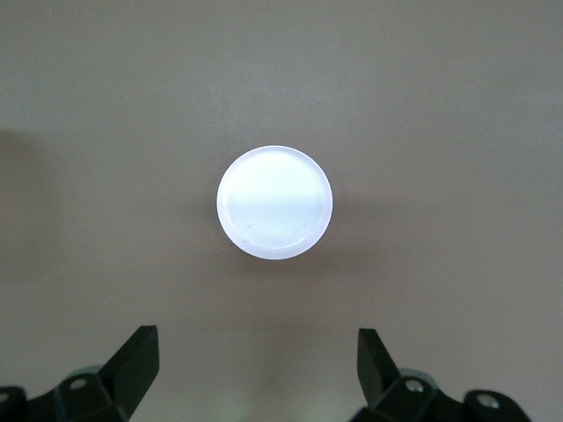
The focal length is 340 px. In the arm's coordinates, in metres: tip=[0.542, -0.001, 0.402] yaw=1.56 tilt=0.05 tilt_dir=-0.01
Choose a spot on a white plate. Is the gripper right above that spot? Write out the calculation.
White plate: pixel (274, 195)
Spot straight below the gripper: (274, 208)
Offset right in the picture ≈ 0.001 m
Offset up in the picture ≈ 0.021 m
Picture right, in the arm's axes = (cos(yaw), sin(yaw)) = (cos(1.56), sin(1.56)) = (0.011, 1.000)
Picture up, in the arm's axes = (-sin(yaw), cos(yaw)) = (-1.000, 0.011)
Move = offset right * picture right + offset up * picture up = 0.001 * (0.011, 1.000) + 0.021 * (-1.000, 0.011) = (-0.021, 0.001) m
Target = tip + move = (0.542, -0.001) + (-0.021, 0.001) = (0.521, 0.000) m
Length of the move = sqrt((-0.021)^2 + 0.001^2) = 0.021 m
Lined up (within 0.02 m)? 0.021 >= 0.02, so no
